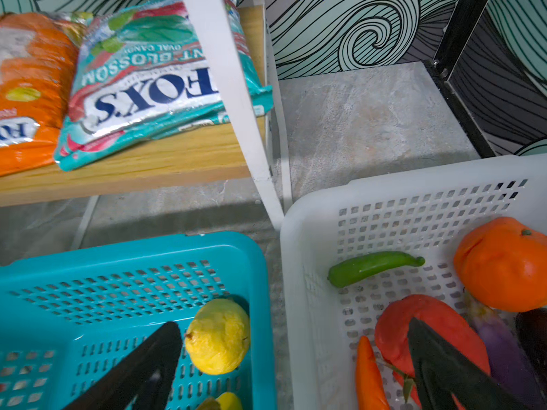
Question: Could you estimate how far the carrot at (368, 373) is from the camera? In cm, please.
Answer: It's 18.3 cm away.

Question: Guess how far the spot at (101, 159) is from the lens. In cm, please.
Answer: It's 15.6 cm away.

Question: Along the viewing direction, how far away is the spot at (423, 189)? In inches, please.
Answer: The depth is 7.1 in.

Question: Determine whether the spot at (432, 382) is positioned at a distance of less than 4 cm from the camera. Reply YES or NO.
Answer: NO

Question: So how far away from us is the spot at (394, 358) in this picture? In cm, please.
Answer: The camera is 8.2 cm from the spot at (394, 358).

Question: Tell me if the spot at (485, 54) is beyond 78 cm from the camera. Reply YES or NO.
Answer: NO

